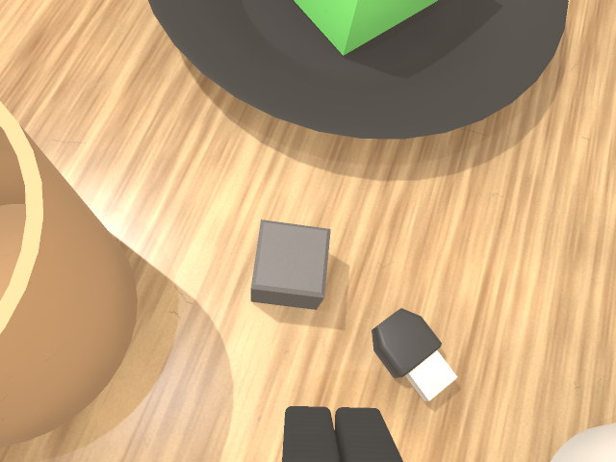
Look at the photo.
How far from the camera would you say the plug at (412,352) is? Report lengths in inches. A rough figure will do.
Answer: 6
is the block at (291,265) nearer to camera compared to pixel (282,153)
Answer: yes
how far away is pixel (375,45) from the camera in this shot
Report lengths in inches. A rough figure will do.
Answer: 8
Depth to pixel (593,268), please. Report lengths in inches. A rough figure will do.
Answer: 7
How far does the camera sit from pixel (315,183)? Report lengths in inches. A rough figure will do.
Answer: 7
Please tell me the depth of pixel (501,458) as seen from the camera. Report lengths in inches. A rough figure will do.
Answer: 6
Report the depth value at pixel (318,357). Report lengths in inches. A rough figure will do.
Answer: 7
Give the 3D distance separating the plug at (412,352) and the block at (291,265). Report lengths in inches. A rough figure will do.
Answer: 2
